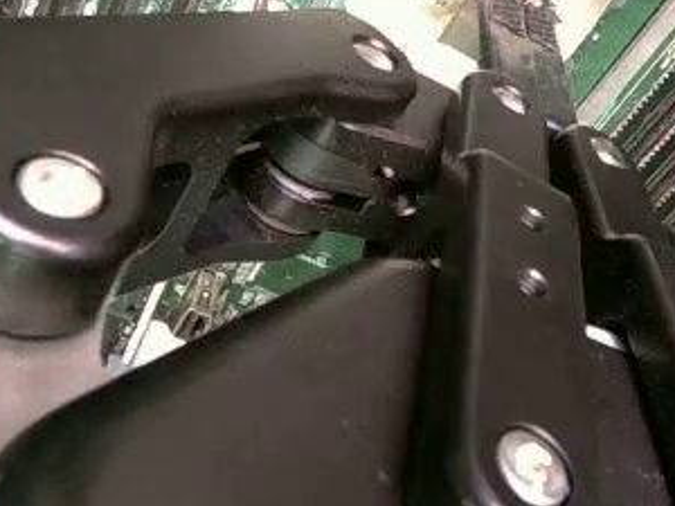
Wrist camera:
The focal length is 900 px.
The distance from the camera to the spot at (219, 473) is 6.4 centimetres.
From the viewpoint of this photo, the spot at (21, 205) is 7.2 centimetres away.
The estimated distance from the spot at (451, 315) to the spot at (259, 154) is 4.4 centimetres.
Measured from the camera, the spot at (471, 226) is 9.3 centimetres away.
The spot at (259, 154) is more remote from the camera than the spot at (244, 430) by 4.8 centimetres.
From where the picture was taken, the spot at (68, 255) is about 7.1 centimetres away.
The depth at the spot at (451, 315) is 8.2 centimetres.
